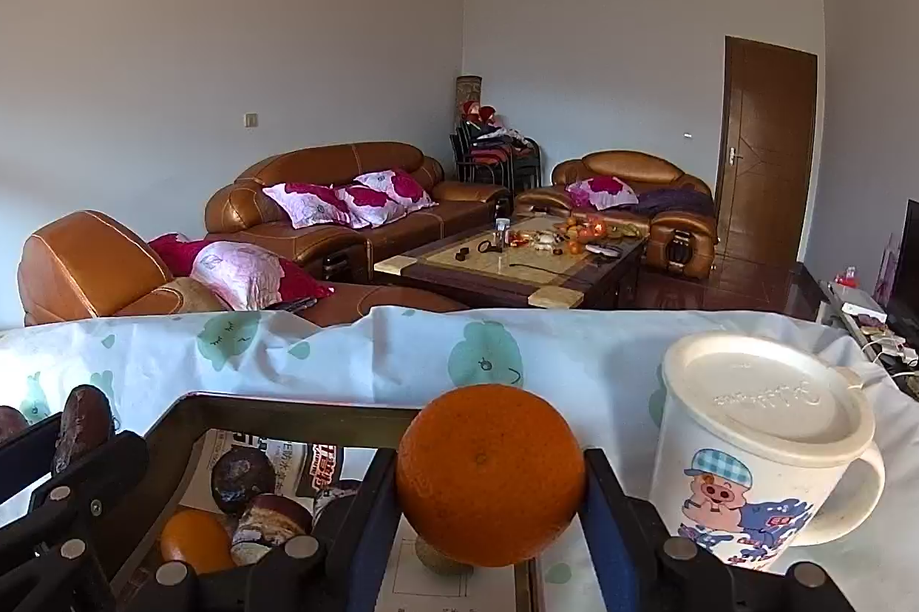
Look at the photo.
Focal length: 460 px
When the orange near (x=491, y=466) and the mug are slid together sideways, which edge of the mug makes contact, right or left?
Left.
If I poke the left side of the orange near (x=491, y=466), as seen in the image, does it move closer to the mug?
Yes.
